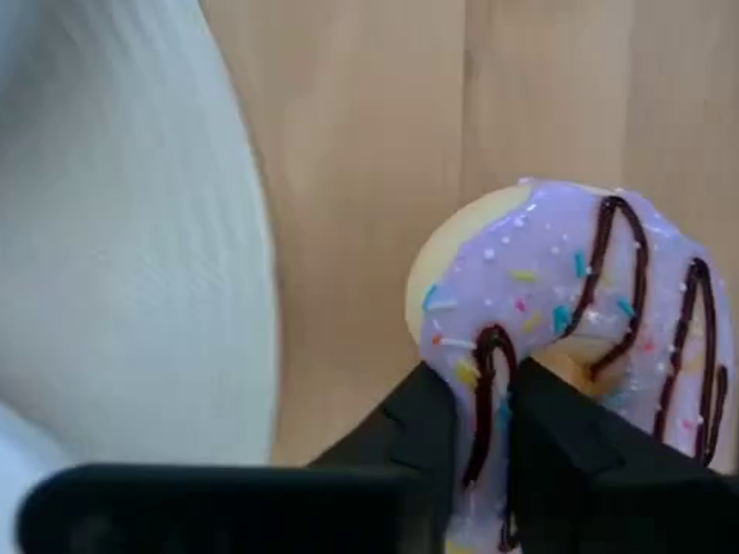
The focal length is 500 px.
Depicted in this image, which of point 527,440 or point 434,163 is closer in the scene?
point 527,440

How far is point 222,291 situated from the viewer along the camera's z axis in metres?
0.13

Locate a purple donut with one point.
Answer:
(593,325)

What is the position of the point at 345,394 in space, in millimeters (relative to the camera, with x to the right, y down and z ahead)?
(-6, 32, 135)

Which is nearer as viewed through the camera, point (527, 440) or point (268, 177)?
point (527, 440)

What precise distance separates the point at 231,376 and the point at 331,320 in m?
0.03

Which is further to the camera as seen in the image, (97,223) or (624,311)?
(97,223)

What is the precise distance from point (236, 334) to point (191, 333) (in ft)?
0.04

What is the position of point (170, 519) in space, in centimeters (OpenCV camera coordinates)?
(-1.4, 1.7, 3.6)

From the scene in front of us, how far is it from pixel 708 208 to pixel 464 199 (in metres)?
0.07

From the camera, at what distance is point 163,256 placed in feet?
0.41

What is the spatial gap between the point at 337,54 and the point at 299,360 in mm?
78

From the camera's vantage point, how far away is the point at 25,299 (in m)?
0.12

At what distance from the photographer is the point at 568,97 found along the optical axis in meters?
0.13

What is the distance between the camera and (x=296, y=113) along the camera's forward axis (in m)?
0.12

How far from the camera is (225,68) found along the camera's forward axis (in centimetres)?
12.1

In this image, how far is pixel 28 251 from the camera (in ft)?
0.40

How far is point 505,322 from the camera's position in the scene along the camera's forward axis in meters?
0.09
